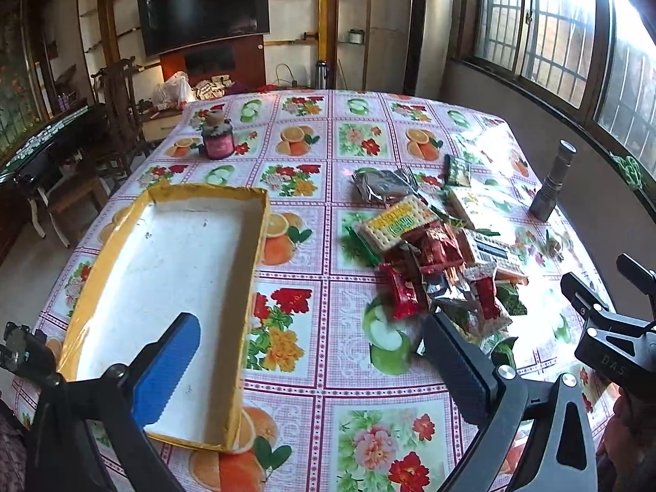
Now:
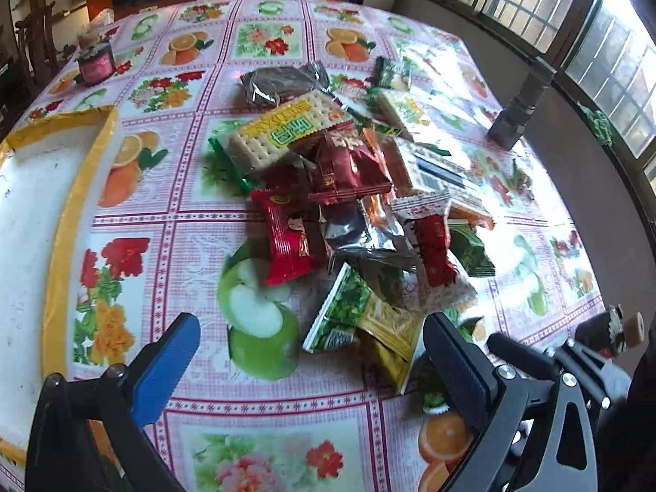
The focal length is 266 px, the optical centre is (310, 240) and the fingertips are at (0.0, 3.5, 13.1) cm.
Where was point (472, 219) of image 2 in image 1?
[512, 279]
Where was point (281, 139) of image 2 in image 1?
[395, 231]
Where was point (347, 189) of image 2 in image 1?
[439, 264]
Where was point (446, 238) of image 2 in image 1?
[494, 290]
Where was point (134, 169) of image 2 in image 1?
[287, 240]
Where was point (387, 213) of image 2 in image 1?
[460, 277]
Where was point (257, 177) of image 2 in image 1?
[382, 255]
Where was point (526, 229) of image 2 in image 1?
[555, 283]
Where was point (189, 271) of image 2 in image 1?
[343, 311]
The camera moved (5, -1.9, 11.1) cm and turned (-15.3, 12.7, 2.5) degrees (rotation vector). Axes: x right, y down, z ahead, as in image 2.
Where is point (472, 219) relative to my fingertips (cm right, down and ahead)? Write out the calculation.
In image 1: (512, 279)
Lens distortion: too large to triangulate
Estimated depth ≈ 19.3 cm
Right of the camera ≈ 13.6 cm
Down from the camera ≈ -1.7 cm
From the fingertips = (right, down, depth) − fingertips = (13.6, -1.7, 19.3) − (0.0, 3.5, 13.1) = (13.6, -5.2, 6.2) cm
Would closing now pinch that exact spot? no
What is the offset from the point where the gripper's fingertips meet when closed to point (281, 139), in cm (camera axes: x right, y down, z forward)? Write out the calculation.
In image 1: (395, 231)
Lens distortion: too large to triangulate
Estimated depth ≈ 18.2 cm
Right of the camera ≈ -2.1 cm
Down from the camera ≈ -7.4 cm
From the fingertips = (right, down, depth) − fingertips = (-2.1, -7.4, 18.2) − (0.0, 3.5, 13.1) = (-2.1, -10.9, 5.1) cm
Would closing now pinch that exact spot? no
